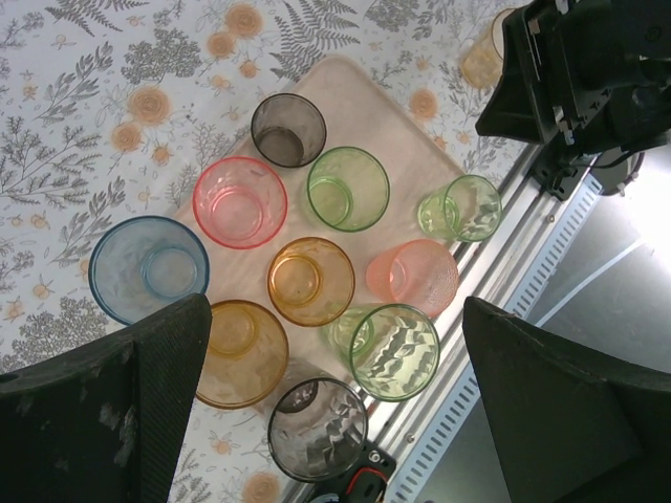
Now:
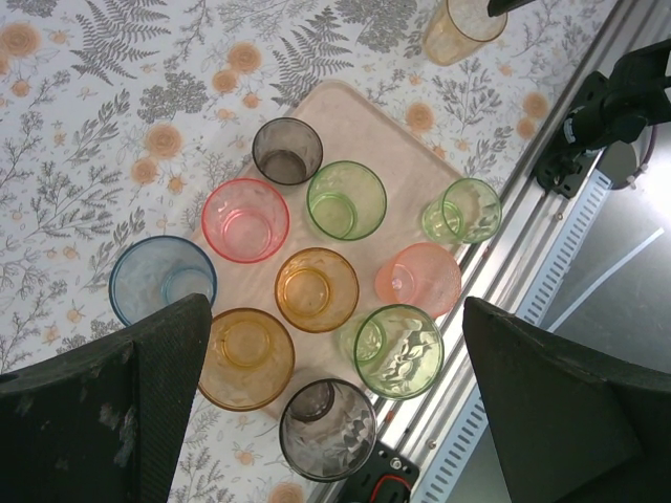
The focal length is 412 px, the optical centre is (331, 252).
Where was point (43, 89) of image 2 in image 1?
[11, 32]
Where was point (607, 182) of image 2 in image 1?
[598, 188]
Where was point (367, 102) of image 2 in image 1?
[371, 83]
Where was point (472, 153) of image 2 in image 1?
[472, 147]
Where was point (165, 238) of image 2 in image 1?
[153, 218]
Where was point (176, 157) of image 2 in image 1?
[163, 125]
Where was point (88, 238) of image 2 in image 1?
[60, 207]
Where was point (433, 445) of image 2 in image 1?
[411, 439]
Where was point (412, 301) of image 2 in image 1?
[402, 297]
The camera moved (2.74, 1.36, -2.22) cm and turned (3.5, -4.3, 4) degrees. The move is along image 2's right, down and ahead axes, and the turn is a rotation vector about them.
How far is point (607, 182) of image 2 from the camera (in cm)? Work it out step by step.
Same point in image 1: (598, 188)
Lens distortion: small
Without the rotation = (598, 188) rotated by (-3.5, 4.3, -4) degrees = (637, 191)
Shift in x = 637 - 607 = 30 px
Pixels from centre = 637 - 331 = 306 px
Depth = (focal length × move right - pixels from centre × move ahead) / shift = (412 × 2.74 - 306 × (-2.22)) / 30 = (1128.88 - (-679.32)) / 30 = 1808.2 / 30 = 60.3 cm
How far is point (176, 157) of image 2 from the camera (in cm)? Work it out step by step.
Same point in image 1: (163, 125)
Lens distortion: small
Without the rotation = (163, 125) rotated by (-3.5, 4.3, -4) degrees = (193, 166)
Shift in x = 193 - 176 = 17 px
Pixels from centre = 193 - 331 = -138 px
Depth = (focal length × move right - pixels from centre × move ahead) / shift = (412 × 2.74 - (-138) × (-2.22)) / 17 = (1128.88 - 306.36) / 17 = 822.52 / 17 = 48.4 cm
